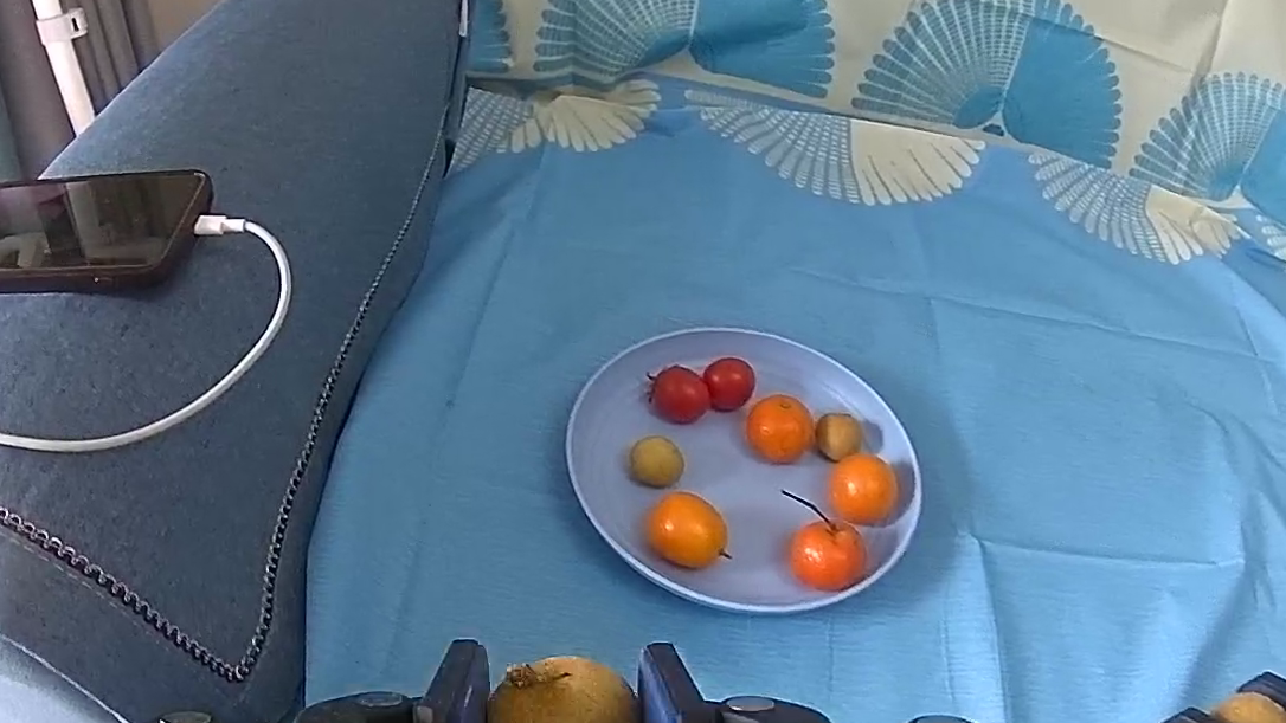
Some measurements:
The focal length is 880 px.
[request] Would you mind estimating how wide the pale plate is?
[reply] 20cm
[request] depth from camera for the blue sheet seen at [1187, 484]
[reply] 49cm
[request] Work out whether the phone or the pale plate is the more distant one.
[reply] the pale plate
